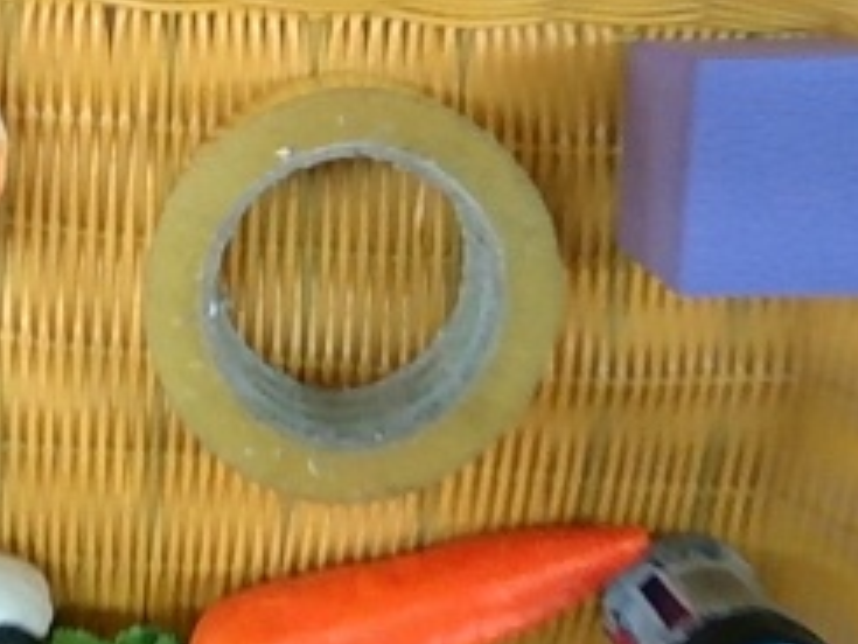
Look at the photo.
If a robot asked for the rightmost of the tape and the cube at pixel (772, 152) picked the tape, did it make a mistake? -> Yes.
If the tape were pushed sideways until it fit snugly against the cube at pixel (772, 152), which way would it travel in the photo, right or left? -> Right.
